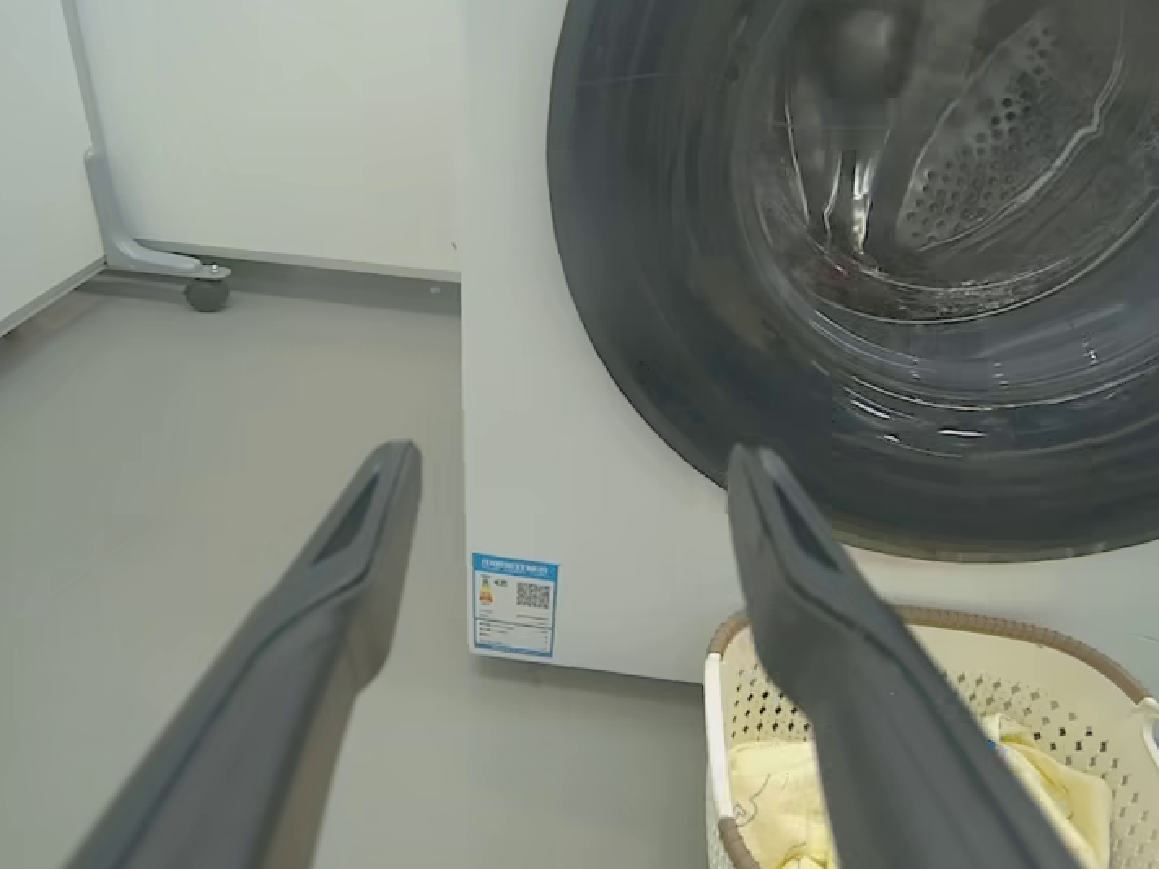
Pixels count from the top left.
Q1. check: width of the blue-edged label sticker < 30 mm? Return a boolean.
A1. false

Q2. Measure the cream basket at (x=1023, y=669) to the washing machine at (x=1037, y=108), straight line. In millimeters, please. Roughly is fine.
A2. 373 mm

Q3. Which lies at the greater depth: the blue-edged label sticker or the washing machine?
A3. the blue-edged label sticker

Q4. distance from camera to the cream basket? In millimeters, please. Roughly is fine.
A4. 545 mm

